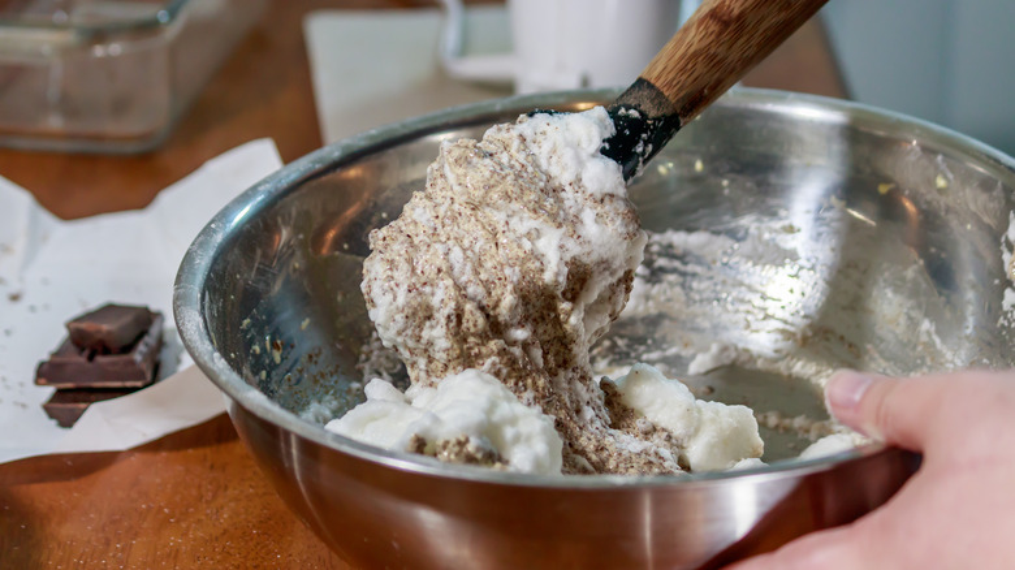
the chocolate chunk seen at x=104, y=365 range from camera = 0.48 metres.
